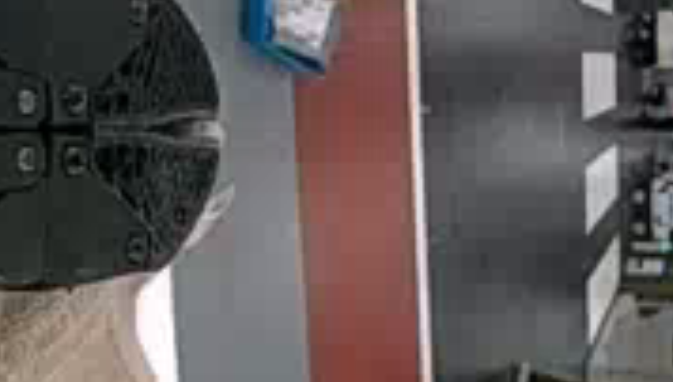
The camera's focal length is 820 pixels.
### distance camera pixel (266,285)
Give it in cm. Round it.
219 cm

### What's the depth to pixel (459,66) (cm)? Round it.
355 cm

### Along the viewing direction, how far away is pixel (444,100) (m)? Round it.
3.39 m

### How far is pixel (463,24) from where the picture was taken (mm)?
3607 mm

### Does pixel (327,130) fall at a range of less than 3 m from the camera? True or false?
True

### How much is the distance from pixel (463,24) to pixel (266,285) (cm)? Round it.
188 cm

